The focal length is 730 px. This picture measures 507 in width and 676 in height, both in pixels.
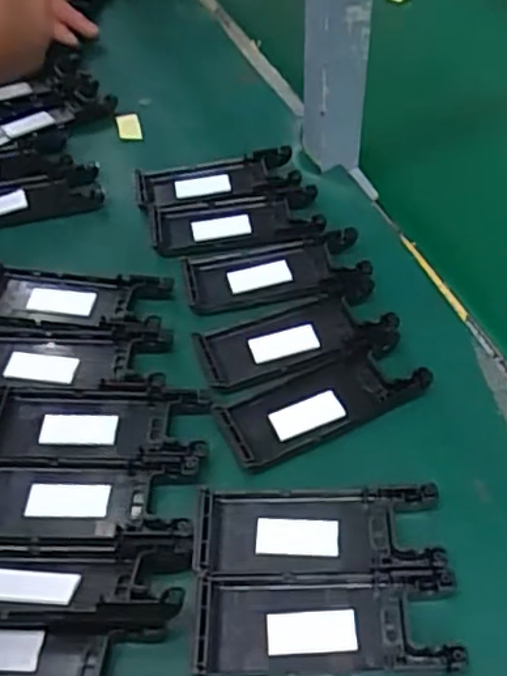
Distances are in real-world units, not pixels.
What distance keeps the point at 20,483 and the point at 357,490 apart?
0.15m

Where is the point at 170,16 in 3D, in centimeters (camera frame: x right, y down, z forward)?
(-7.5, -29.3, 66.8)

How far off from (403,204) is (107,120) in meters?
0.29

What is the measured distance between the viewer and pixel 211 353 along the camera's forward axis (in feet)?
1.26

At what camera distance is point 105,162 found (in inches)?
19.79

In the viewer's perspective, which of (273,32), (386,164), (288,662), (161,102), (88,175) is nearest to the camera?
(288,662)

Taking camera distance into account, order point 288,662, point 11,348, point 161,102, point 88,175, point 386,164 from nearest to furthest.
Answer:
1. point 288,662
2. point 11,348
3. point 88,175
4. point 161,102
5. point 386,164

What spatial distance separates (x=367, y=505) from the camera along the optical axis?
1.072ft

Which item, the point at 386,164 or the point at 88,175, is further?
the point at 386,164

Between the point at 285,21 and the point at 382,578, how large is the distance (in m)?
0.80

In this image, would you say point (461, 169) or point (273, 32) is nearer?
point (461, 169)

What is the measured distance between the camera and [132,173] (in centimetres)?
49.3

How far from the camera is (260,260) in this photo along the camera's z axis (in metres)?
0.43

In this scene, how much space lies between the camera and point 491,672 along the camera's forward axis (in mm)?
279

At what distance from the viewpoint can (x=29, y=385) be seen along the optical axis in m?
0.38

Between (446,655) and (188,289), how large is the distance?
228 millimetres

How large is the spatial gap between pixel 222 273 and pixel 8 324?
11.9 centimetres

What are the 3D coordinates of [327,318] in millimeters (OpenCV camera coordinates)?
(40, -11, 395)

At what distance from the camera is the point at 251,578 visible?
0.31 metres

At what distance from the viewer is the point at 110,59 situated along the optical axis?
2.068ft

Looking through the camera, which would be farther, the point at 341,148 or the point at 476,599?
the point at 341,148

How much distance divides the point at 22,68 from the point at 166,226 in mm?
156

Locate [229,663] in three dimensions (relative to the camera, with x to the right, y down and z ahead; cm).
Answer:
(-0.9, 12.6, 29.0)
